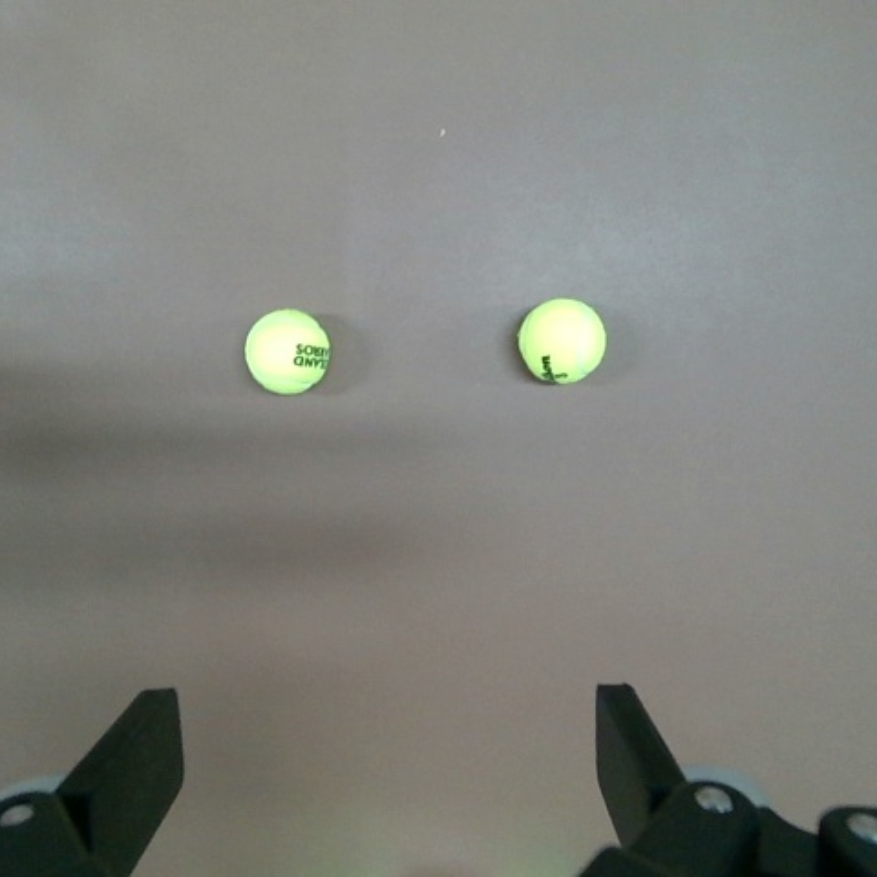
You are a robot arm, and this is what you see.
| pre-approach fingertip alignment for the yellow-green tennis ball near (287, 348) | 0.099 meters left and 0.087 meters up. |
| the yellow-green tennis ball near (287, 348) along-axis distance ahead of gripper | 0.392 meters. |
